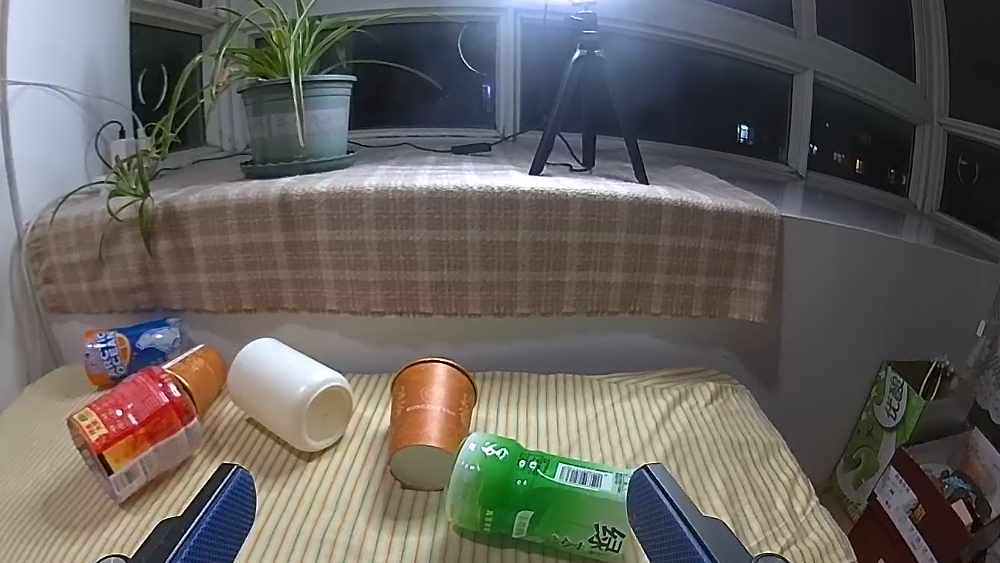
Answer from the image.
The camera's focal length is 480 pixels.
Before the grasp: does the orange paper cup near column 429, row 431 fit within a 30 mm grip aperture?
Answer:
no
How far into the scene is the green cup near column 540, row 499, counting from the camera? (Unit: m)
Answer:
0.266 m, roughly.
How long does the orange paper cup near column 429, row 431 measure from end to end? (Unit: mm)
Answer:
I'd guess 102 mm.
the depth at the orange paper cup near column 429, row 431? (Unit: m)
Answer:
0.323 m, roughly.
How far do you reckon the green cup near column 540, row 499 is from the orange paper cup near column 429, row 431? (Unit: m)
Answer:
It's about 0.093 m.
